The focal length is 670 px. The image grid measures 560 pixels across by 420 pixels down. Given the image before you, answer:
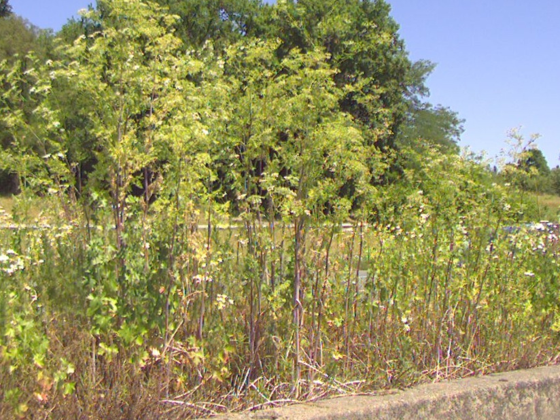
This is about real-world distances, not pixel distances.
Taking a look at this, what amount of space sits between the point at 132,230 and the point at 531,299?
314cm

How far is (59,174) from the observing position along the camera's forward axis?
2748mm

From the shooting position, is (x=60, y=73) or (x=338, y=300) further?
(x=338, y=300)

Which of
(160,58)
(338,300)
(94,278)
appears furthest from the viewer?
(338,300)

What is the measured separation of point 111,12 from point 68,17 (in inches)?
7.2

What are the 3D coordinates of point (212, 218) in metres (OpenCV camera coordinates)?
(-0.33, 0.04, 3.16)

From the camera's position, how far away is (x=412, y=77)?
72601 millimetres

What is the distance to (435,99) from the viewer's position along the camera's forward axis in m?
75.4

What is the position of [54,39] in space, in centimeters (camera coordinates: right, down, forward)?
(-84, -61, 239)

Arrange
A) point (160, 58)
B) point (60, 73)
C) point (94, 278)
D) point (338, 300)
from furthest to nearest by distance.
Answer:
point (338, 300) > point (160, 58) > point (94, 278) > point (60, 73)

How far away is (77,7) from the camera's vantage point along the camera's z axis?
2.27 m

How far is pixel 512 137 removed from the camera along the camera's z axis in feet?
11.0

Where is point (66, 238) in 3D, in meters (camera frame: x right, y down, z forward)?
(-0.97, 0.13, 2.93)

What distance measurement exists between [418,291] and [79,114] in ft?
6.61

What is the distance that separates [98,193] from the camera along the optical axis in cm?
240

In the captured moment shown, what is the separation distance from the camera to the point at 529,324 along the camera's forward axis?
13.3 ft

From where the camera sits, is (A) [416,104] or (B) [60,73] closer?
(B) [60,73]

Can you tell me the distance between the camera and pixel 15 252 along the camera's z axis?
9.12 feet

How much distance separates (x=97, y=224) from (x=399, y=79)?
6398cm

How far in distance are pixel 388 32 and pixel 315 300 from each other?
1.42 m

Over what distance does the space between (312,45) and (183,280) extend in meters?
1.13

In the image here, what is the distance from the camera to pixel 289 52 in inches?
111

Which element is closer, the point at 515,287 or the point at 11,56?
the point at 11,56
